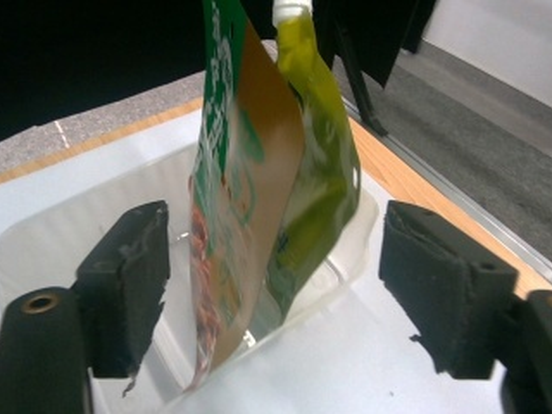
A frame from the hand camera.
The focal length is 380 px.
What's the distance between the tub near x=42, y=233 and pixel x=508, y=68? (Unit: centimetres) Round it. 168 cm.
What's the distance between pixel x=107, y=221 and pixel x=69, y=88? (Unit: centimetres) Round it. 106 cm.
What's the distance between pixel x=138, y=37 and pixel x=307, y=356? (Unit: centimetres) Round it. 117 cm.
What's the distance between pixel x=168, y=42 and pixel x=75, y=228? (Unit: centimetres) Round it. 112 cm.
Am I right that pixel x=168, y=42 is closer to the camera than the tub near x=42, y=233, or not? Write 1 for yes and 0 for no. 0
